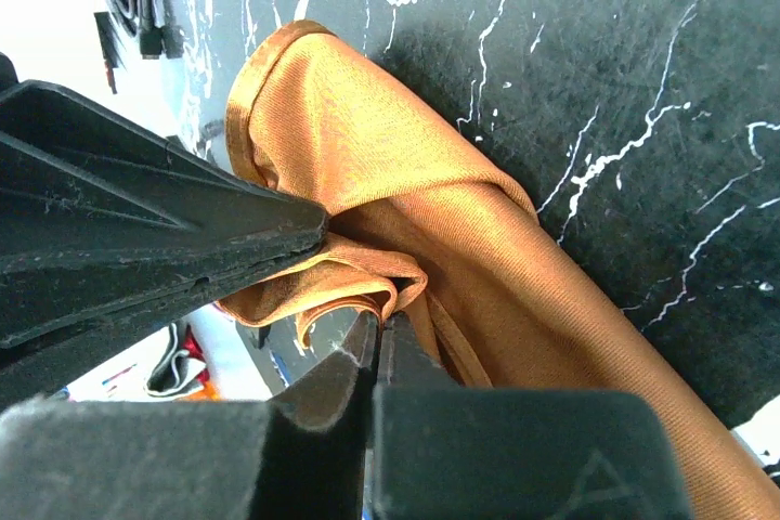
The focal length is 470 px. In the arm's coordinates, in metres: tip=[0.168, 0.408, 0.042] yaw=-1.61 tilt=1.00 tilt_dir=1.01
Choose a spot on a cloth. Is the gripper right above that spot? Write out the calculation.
Cloth: pixel (439, 251)
Where the gripper would land: (441, 297)
Error right in the picture ~ 0.016 m
Error up in the picture ~ 0.027 m
Picture right, in the arm's axes = (cos(yaw), sin(yaw)) = (cos(-1.61), sin(-1.61)) = (-0.039, -0.999)
Picture up, in the arm's axes = (-sin(yaw), cos(yaw)) = (0.999, -0.039)
Move = error right * picture right + error up * picture up = 0.016 * (-0.039, -0.999) + 0.027 * (0.999, -0.039) = (0.026, -0.017) m
New position = tip + move = (0.168, 0.408) + (0.026, -0.017) = (0.194, 0.391) m
Length of the move = sqrt(0.026**2 + (-0.017)**2) = 0.031 m
Lined up (within 0.02 m)? 0.031 >= 0.02, so no
